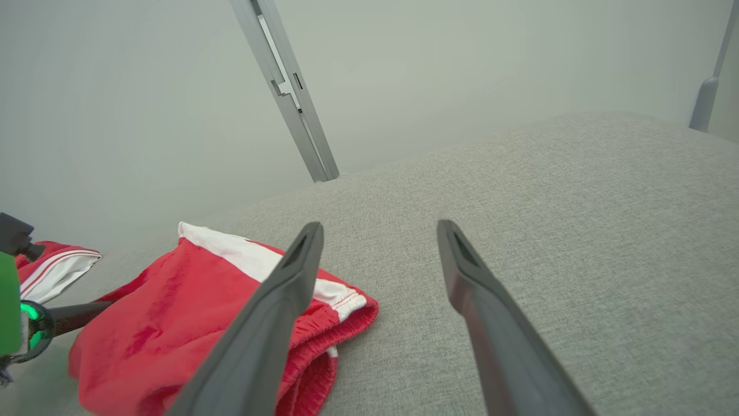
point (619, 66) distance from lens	62.6 cm.
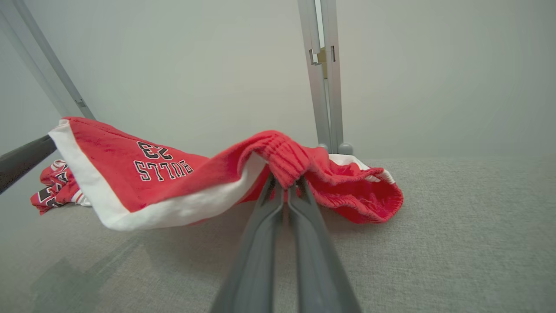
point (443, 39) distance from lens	42.7 cm.
